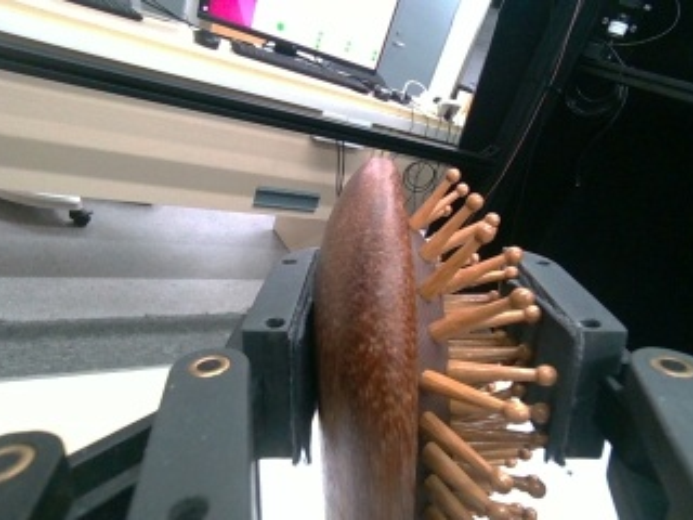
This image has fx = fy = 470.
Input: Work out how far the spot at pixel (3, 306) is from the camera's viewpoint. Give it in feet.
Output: 4.1 feet
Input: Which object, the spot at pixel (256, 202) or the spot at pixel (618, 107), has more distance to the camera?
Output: The spot at pixel (256, 202)
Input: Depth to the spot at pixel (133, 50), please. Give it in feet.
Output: 3.5 feet
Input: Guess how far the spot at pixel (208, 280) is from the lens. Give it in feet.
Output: 5.4 feet
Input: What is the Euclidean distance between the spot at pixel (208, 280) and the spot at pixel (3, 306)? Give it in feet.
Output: 1.9 feet
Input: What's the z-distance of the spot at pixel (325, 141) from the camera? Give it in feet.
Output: 4.6 feet
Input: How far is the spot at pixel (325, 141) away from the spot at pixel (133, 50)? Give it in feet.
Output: 1.8 feet
